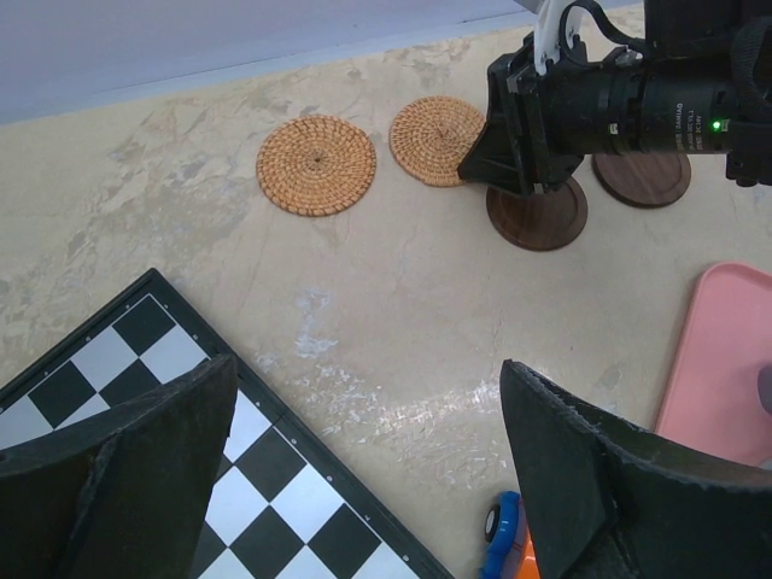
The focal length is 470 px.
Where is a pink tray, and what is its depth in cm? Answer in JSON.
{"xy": [712, 413], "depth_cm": 35.8}
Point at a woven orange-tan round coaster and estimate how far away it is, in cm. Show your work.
Pixel: (317, 159)
Edge pixels: (257, 165), (375, 165)
Apparent size = 375 - 257 = 118 px
Real size ≈ 10.6 cm
Depth = focal length * real size / apparent size = 470 * 10.6 / 118 = 42.2 cm
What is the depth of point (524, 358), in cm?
37.1
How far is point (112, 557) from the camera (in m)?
0.080
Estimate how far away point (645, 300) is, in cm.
39.1
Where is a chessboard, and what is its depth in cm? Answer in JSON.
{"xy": [291, 515], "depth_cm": 30.8}
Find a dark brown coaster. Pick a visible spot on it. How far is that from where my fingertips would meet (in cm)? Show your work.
Where the fingertips would meet: pixel (367, 371), depth ≈ 14.8 cm
Dark brown coaster: pixel (545, 222), depth ≈ 40.7 cm
Ahead = object depth - fingertip depth = 40.7 - 14.8 = 25.9 cm
Right of the fingertips ≈ 14.0 cm
Down from the fingertips ≈ -8.6 cm
Distance = sqrt(ahead^2 + right^2 + down^2) = sqrt(25.9^2 + 14.0^2 + (-8.6)^2) = 30.7 cm
